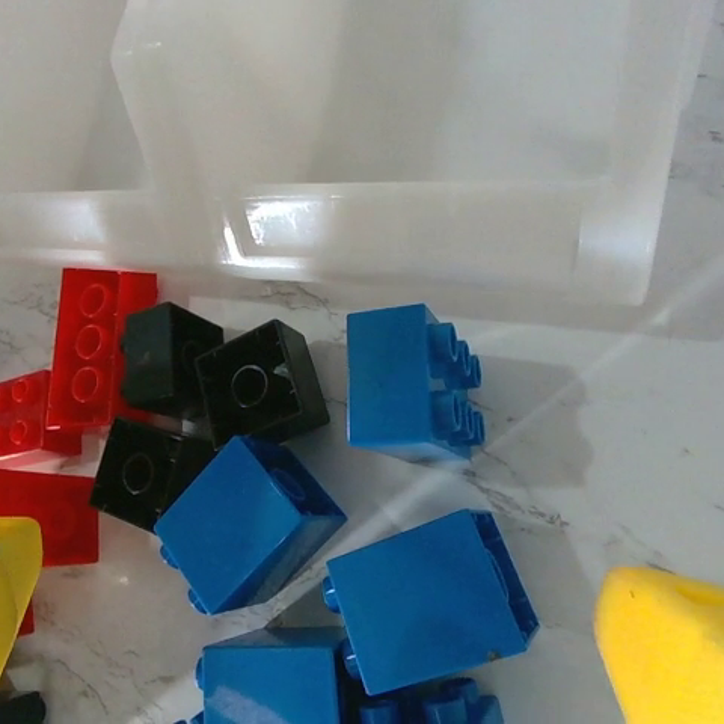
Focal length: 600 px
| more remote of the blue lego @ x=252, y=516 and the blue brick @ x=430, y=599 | the blue lego |
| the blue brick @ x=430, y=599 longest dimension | 5 centimetres |
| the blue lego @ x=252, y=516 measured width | 5 centimetres |
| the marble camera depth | 15 centimetres |
